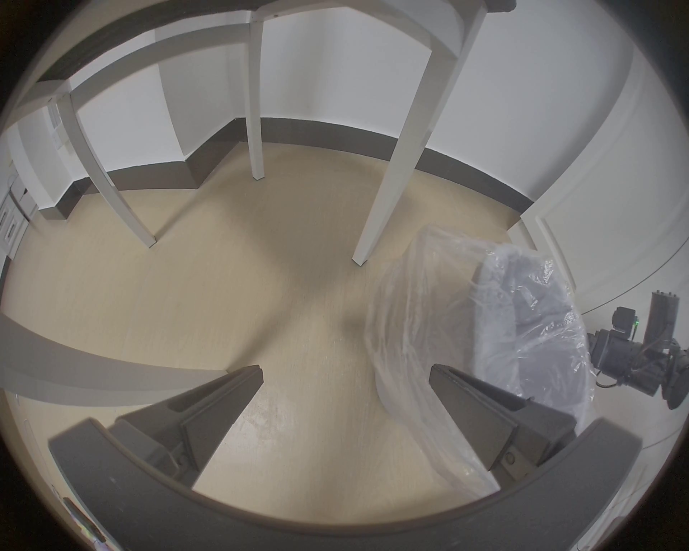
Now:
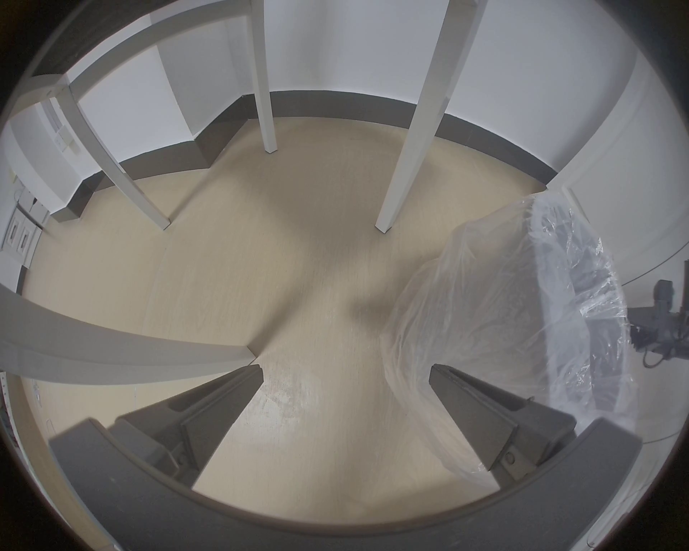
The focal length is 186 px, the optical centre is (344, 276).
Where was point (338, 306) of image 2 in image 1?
[313, 335]
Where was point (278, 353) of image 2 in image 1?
hidden
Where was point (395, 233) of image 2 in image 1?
[371, 266]
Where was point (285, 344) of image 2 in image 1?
[262, 370]
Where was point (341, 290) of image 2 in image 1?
[317, 320]
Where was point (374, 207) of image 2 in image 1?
[352, 240]
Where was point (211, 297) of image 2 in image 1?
[193, 320]
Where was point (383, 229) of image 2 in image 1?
[360, 262]
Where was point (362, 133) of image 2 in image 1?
[346, 165]
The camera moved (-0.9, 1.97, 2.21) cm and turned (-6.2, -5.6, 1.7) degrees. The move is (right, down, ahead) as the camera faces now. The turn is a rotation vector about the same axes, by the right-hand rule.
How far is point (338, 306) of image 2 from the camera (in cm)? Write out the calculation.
Same point in image 1: (313, 335)
Lens distortion: small
Corrected for the turn = (313, 335) rotated by (6.2, 5.6, -1.7) degrees = (333, 314)
Disparity in y = 314 − 306 = 8 px, too small to triangulate
Depth by eye ≈ 29.4 cm
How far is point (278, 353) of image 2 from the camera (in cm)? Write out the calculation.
Same point in image 1: hidden, so can't triangulate
Depth by eye ≈ 26.1 cm
